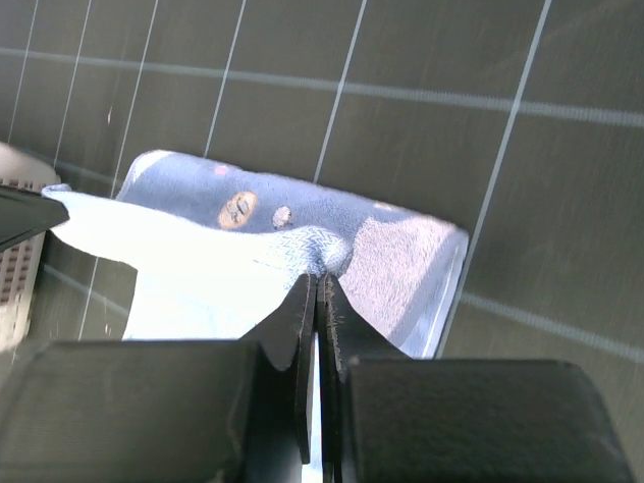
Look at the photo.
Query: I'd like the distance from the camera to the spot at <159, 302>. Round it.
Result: It's 30 cm away.
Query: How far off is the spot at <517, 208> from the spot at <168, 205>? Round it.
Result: Around 23 cm, point to point.
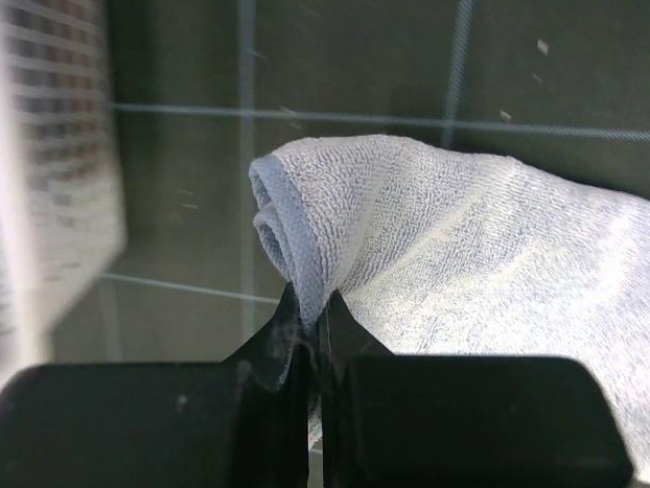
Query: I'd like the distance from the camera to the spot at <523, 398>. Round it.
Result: It's 3 cm away.
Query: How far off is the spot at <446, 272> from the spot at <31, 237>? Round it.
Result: Around 18 cm, point to point.
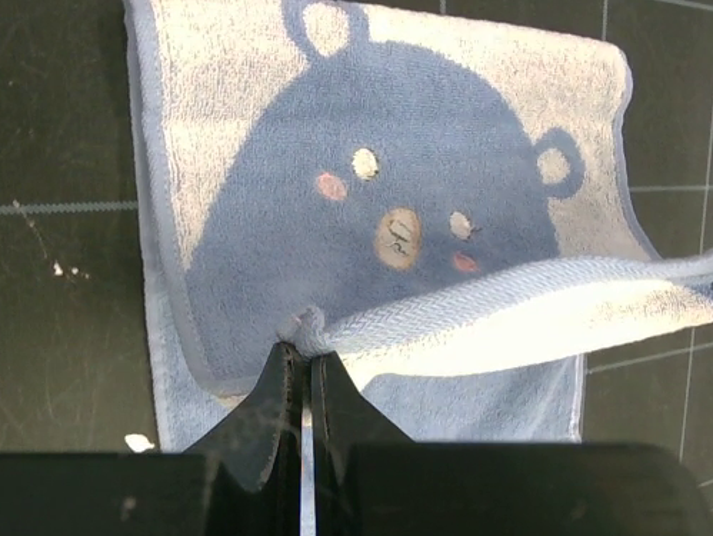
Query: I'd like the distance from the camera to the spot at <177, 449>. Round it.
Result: It's 23 cm away.
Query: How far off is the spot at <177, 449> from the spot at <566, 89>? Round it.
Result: Around 26 cm, point to point.
